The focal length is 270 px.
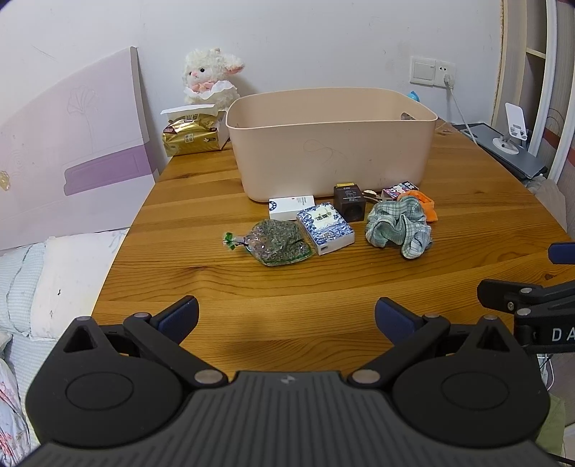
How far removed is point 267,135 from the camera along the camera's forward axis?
0.956 ft

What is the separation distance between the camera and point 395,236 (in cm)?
27.0

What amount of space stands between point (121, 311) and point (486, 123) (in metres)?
1.164

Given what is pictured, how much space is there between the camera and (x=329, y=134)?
0.293m

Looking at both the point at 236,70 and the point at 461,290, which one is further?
the point at 236,70

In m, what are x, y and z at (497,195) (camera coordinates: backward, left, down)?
(-0.358, -0.362, -0.066)

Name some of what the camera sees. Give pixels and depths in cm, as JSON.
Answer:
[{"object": "wooden worktop", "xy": [187, 273], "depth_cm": 29.0}]

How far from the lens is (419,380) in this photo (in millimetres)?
54

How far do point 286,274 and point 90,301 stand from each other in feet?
2.017

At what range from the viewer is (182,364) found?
0.209 feet

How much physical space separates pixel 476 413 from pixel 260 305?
0.228 m

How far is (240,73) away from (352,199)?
542mm

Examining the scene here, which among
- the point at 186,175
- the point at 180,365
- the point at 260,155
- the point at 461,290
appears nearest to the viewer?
the point at 180,365

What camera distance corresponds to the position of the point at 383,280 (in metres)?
0.262

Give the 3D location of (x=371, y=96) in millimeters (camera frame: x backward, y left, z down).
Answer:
(-443, -157, -259)

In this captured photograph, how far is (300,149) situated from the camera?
12.02 inches

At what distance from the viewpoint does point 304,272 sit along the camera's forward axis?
0.916 ft

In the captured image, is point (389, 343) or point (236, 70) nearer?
point (389, 343)
